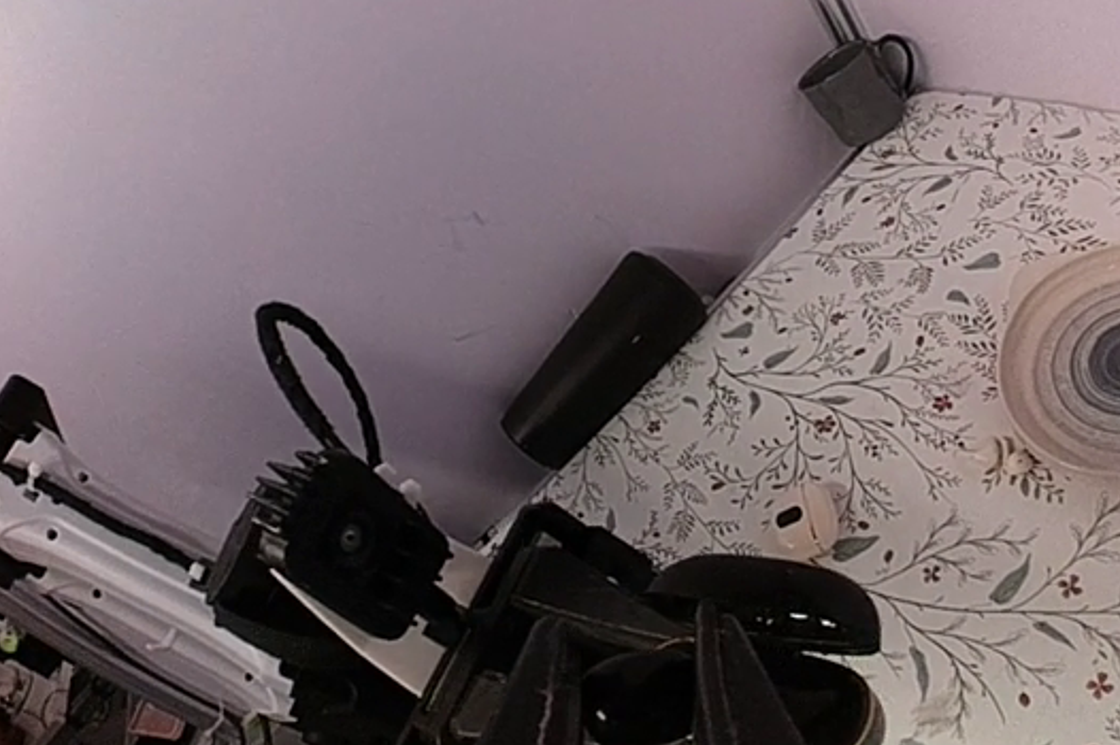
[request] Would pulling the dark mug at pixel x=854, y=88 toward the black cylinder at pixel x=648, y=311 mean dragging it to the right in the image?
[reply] No.
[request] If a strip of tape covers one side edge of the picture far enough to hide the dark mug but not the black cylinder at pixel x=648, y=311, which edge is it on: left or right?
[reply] Right.
